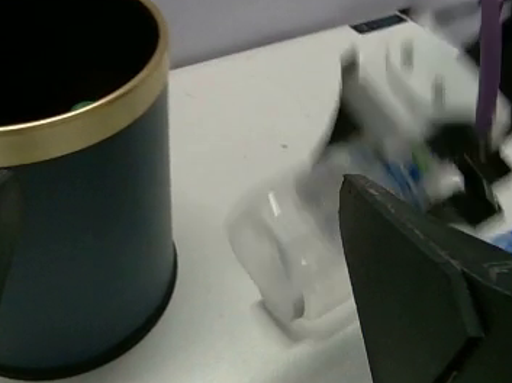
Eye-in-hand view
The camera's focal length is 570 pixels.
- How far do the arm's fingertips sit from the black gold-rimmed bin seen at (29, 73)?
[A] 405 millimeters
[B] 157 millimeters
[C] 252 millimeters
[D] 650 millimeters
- [A]
